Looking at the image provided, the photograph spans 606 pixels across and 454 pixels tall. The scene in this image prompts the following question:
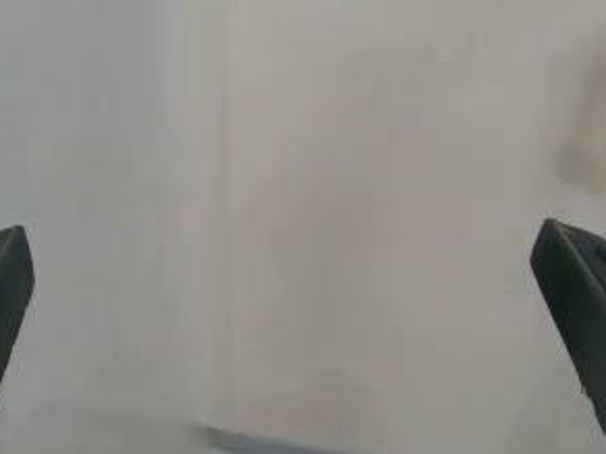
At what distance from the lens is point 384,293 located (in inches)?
27.71

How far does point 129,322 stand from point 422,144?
12.06 inches

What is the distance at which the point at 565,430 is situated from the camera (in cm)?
74.6

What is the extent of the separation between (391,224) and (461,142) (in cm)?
10.3

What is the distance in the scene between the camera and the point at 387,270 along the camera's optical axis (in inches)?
27.21

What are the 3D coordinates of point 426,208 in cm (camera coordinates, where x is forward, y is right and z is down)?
(65.1, 11.4, -1.6)

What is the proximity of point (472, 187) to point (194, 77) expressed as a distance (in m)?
0.273

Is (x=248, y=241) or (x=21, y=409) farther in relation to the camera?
(x=248, y=241)

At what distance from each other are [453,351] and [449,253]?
119mm

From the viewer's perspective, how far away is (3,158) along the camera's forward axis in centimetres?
41.5

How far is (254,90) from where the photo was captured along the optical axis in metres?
0.628

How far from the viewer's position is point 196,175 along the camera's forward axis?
68.0 centimetres

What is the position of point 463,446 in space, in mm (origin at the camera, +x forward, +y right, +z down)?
(784, 184, 254)

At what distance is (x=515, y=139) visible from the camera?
604mm

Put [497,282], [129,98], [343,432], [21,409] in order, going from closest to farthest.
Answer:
[21,409]
[129,98]
[497,282]
[343,432]

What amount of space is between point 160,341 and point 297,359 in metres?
0.172

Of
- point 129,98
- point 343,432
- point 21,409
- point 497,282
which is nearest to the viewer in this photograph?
point 21,409

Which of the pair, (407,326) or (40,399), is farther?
(407,326)

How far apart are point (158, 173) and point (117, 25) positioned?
0.140 m

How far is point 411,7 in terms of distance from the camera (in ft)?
1.865

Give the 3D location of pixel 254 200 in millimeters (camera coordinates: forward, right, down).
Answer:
(682, -49, -26)

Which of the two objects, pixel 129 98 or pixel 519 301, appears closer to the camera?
pixel 129 98

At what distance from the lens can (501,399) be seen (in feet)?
2.434
